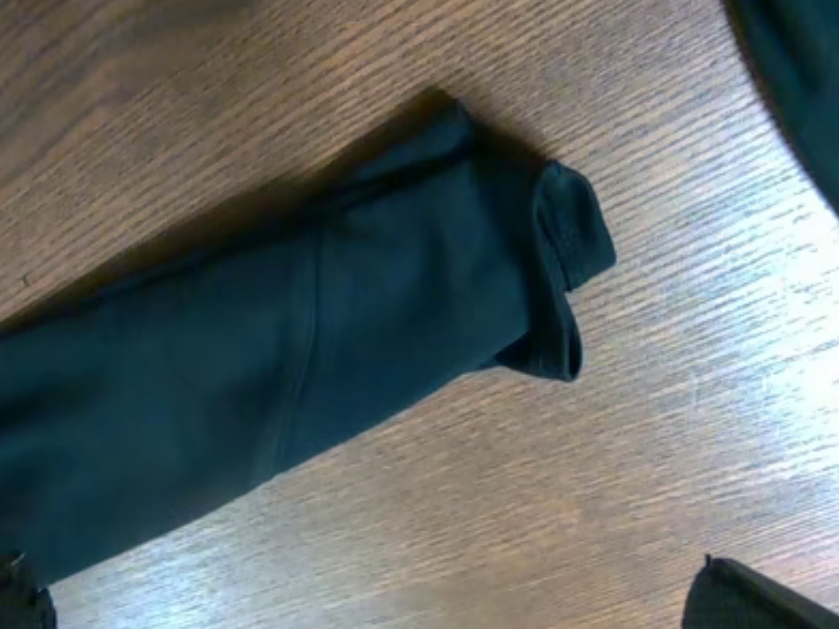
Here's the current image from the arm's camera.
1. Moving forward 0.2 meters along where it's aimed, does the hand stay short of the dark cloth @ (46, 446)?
No.
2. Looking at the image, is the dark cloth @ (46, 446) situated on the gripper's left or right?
left
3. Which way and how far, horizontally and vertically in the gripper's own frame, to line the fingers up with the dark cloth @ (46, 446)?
0.110 meters left, 0.061 meters down.
